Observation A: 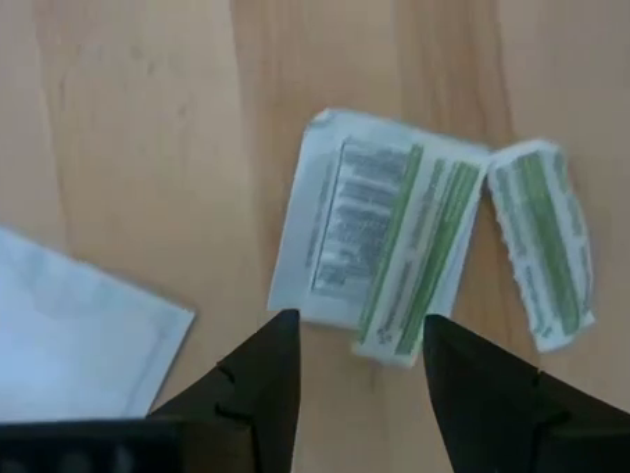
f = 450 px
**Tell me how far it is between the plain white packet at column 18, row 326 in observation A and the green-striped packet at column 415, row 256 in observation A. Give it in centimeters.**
The straight-line distance between the plain white packet at column 18, row 326 in observation A and the green-striped packet at column 415, row 256 in observation A is 10.1 cm.

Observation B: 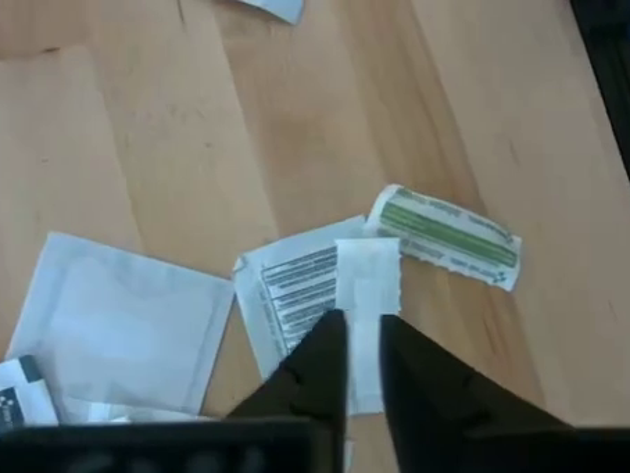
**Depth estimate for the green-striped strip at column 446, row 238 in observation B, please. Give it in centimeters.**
The estimated depth of the green-striped strip at column 446, row 238 in observation B from the camera is 16.6 cm.

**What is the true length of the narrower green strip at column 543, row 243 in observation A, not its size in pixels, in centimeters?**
The physical length of the narrower green strip at column 543, row 243 in observation A comes to roughly 6.1 cm.

